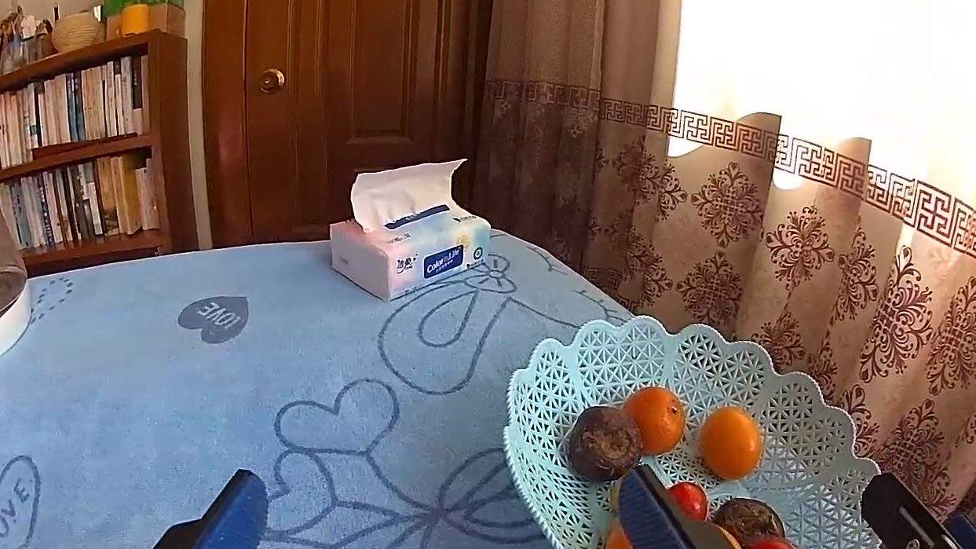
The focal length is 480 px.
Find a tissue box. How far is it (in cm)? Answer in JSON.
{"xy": [409, 254], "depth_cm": 40.0}
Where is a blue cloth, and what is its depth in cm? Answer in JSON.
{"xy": [211, 387], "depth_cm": 29.0}
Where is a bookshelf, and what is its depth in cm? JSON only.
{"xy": [54, 134], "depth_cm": 88.4}
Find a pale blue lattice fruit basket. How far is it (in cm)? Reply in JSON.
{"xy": [800, 449], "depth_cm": 23.0}
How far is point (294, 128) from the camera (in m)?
1.22
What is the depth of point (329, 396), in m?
0.29
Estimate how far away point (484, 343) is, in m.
0.36
